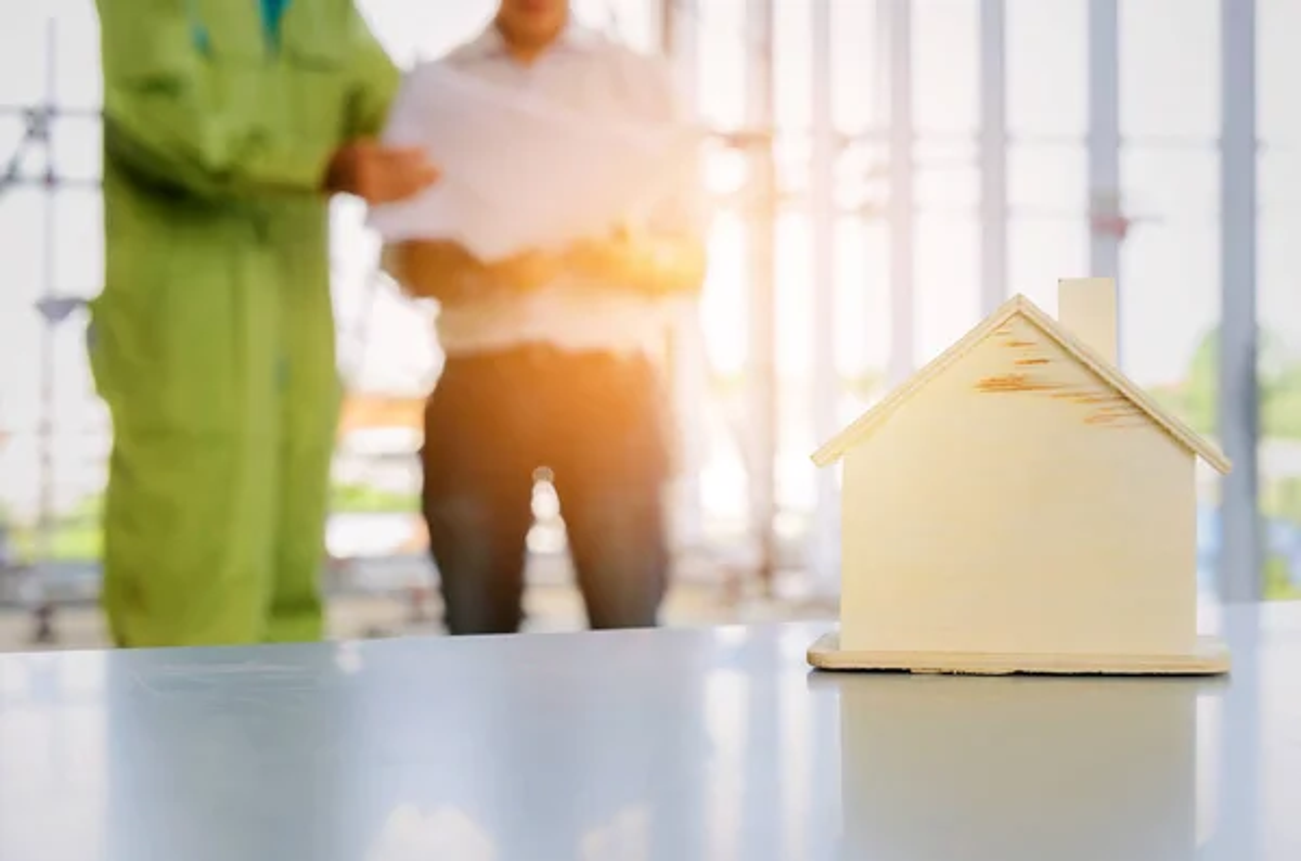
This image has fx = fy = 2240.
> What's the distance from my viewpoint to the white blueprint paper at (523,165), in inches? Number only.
155.1
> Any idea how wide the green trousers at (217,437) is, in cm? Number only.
36.5
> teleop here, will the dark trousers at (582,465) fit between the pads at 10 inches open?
No
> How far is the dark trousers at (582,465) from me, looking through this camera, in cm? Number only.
393.9
